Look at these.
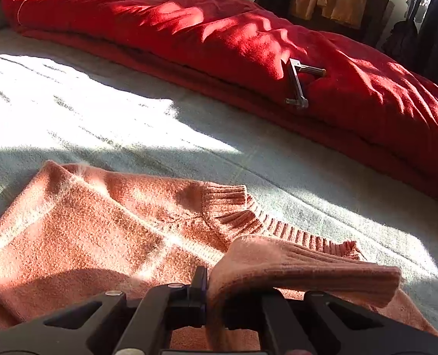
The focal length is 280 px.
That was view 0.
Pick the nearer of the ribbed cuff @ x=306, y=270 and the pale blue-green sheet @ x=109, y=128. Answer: ribbed cuff
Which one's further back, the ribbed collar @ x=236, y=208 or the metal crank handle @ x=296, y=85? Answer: metal crank handle
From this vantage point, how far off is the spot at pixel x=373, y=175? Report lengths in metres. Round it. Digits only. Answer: 0.41
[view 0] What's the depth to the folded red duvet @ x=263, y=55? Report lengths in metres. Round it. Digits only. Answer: 0.47
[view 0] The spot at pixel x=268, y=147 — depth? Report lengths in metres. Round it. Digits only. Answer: 0.40
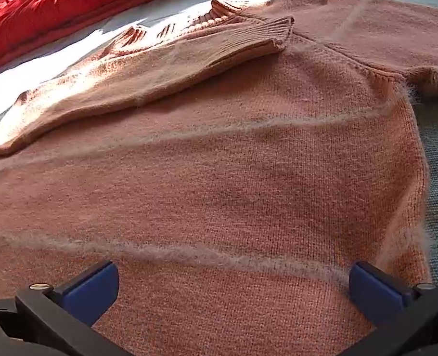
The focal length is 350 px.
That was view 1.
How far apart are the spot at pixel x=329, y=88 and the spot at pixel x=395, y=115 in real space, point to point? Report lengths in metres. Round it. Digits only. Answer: 0.06
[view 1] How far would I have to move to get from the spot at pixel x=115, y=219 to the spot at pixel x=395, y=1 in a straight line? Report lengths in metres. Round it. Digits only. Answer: 0.30
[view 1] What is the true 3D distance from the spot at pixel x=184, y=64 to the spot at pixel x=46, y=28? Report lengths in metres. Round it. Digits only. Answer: 0.64
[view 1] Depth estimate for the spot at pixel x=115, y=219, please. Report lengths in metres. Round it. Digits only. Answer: 0.21
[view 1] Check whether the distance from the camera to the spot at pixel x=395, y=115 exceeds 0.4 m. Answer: no
